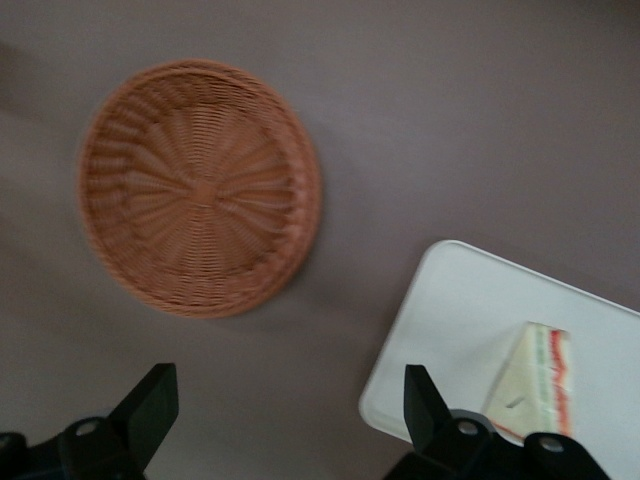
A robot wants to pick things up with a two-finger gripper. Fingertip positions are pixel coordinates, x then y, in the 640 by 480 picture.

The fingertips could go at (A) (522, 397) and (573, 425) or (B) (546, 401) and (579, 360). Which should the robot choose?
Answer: A

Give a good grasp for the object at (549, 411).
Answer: [[528, 390], [577, 418]]

